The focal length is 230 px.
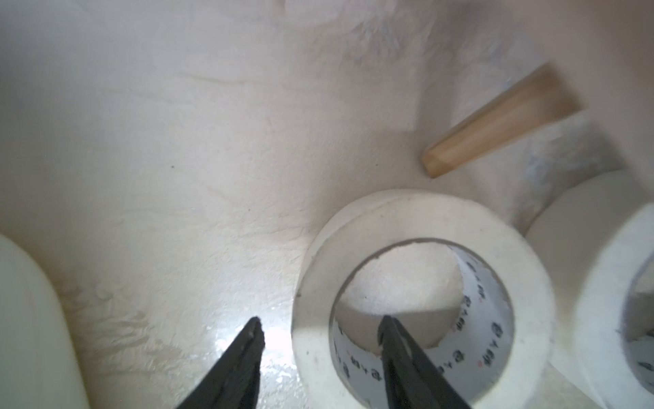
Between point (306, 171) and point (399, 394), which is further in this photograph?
point (306, 171)

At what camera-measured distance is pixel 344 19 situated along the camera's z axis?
12.2cm

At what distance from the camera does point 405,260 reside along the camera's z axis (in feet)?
0.442

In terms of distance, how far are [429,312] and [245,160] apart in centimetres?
13.7

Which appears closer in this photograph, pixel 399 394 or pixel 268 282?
pixel 399 394

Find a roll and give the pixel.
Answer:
(424, 247)

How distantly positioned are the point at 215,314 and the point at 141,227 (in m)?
0.066

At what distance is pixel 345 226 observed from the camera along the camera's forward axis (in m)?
0.097

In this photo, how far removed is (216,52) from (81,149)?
3.77 inches

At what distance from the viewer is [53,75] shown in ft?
0.425

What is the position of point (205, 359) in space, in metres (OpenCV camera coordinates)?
(-0.075, 0.093, 0.146)

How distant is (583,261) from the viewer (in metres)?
0.099

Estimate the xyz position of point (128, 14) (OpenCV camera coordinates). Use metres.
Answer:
(-0.106, -0.096, 0.125)

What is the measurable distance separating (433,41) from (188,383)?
0.786ft

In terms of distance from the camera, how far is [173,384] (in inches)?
5.84

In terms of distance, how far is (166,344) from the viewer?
0.477ft

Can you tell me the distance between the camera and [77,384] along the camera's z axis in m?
0.137

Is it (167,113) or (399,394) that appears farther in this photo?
(167,113)
